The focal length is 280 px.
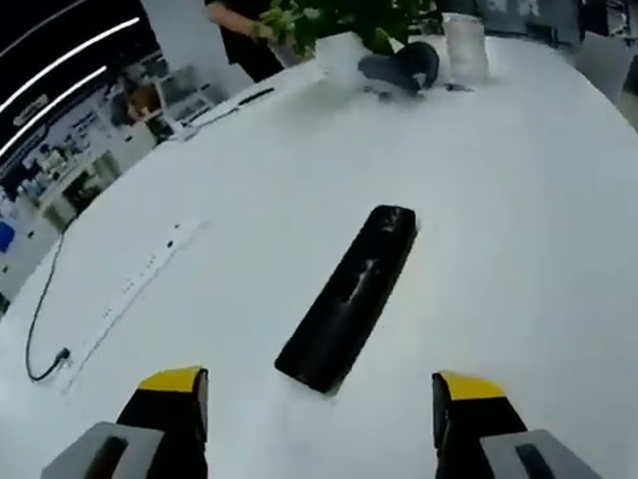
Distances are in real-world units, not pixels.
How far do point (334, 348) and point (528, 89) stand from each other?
1.817 ft

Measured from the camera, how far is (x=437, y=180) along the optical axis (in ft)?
0.81

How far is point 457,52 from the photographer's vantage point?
39.3 centimetres

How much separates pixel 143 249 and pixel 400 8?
0.59 m

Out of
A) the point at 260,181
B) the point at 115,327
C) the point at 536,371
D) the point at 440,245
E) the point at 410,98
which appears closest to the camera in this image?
the point at 536,371

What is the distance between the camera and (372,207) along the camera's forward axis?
247mm

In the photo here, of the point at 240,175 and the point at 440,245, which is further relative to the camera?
the point at 240,175

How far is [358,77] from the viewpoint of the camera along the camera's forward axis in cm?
52.2

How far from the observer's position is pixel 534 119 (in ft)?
0.93

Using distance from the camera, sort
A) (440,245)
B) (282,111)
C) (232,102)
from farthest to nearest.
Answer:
(232,102) > (282,111) > (440,245)

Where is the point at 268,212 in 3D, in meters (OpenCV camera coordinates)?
(-0.053, -0.028, 0.287)

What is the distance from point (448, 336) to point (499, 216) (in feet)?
0.38

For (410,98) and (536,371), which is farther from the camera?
(410,98)

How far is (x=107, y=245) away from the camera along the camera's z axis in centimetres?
36.3

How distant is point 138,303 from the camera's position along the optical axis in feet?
0.80

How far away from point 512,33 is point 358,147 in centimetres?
635.1

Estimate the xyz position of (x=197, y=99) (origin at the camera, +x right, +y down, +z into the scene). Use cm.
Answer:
(-111.5, -126.5, 216.1)

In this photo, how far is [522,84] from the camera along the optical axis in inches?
14.99

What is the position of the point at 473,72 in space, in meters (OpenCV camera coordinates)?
(0.298, -0.323, 0.411)

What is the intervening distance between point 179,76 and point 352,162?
2.63 metres

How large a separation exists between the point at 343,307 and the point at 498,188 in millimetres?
181

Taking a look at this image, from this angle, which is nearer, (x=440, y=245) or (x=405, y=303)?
(x=405, y=303)

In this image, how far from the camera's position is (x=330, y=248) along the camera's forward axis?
227mm
